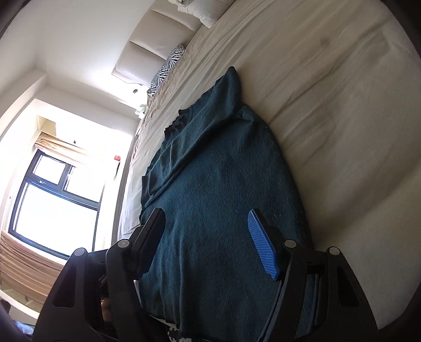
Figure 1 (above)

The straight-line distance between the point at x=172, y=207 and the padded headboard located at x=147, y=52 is 195.3cm.
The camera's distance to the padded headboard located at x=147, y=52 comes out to 147.5cm.
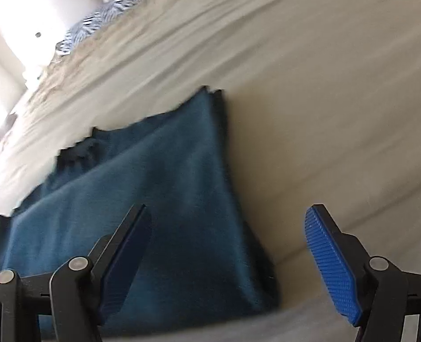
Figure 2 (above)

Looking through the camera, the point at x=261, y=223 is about 21.1cm away.
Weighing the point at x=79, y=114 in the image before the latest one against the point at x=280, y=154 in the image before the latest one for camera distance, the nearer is the point at x=280, y=154 in the image before the latest one.
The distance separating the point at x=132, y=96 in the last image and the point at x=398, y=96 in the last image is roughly 42.1cm.
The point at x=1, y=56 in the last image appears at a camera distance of 177.3cm.
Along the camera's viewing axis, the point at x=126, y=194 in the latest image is 29.2cm out.
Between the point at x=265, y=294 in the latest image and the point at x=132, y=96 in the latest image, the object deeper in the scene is the point at x=132, y=96 in the latest image.
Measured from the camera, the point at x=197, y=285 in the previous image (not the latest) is 22.3cm away.
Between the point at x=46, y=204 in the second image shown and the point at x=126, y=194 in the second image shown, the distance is 16.6cm.
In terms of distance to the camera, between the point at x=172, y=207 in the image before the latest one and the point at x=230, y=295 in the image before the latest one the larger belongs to the point at x=172, y=207 in the image before the latest one.
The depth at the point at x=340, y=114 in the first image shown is 13.2cm.
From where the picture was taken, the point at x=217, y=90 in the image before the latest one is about 36.4cm away.
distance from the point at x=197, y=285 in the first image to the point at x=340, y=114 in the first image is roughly 31.6cm
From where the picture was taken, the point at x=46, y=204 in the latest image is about 35.7cm away.
